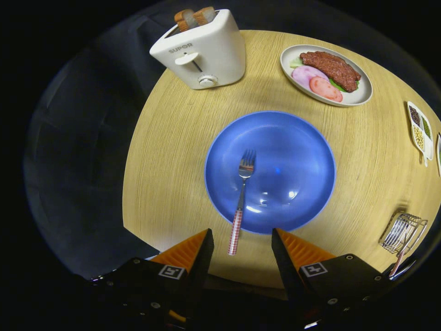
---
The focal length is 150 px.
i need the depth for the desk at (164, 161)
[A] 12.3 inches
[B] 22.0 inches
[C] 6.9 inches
[A] 12.3 inches
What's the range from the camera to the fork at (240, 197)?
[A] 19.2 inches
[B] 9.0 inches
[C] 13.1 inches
[B] 9.0 inches
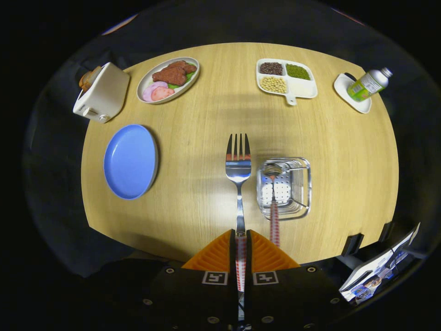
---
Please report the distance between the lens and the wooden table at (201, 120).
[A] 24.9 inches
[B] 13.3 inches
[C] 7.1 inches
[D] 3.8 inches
[B] 13.3 inches
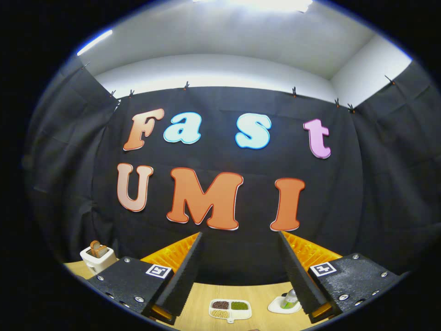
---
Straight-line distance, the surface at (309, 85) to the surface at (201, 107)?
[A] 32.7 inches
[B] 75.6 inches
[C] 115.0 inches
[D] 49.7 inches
[B] 75.6 inches
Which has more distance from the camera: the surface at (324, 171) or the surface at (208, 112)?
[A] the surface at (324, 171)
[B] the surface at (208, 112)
[B] the surface at (208, 112)
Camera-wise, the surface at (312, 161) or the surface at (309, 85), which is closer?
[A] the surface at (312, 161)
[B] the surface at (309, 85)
[A] the surface at (312, 161)
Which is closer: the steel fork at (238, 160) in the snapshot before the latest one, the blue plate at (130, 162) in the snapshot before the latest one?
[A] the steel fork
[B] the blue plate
[A] the steel fork
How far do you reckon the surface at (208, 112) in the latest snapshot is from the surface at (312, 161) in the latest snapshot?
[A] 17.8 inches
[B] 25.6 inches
[B] 25.6 inches
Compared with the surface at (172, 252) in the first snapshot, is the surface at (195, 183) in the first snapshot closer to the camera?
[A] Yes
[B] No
[B] No
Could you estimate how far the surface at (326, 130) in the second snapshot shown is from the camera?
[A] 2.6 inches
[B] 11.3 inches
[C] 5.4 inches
[B] 11.3 inches
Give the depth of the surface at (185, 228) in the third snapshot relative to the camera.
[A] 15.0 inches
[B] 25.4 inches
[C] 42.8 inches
[B] 25.4 inches
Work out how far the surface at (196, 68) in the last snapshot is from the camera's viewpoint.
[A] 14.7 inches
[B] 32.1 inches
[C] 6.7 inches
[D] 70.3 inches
[D] 70.3 inches
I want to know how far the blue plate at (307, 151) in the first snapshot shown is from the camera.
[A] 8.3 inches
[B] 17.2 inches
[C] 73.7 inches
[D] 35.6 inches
[A] 8.3 inches
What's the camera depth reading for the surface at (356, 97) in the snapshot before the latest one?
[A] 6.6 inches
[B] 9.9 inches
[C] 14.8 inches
[B] 9.9 inches
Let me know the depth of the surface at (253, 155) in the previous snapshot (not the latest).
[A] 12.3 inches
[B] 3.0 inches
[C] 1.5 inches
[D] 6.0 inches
[A] 12.3 inches
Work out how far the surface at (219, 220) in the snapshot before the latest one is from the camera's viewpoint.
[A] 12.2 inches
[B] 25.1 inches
[A] 12.2 inches
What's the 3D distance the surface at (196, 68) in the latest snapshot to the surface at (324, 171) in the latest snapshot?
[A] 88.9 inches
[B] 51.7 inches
[A] 88.9 inches
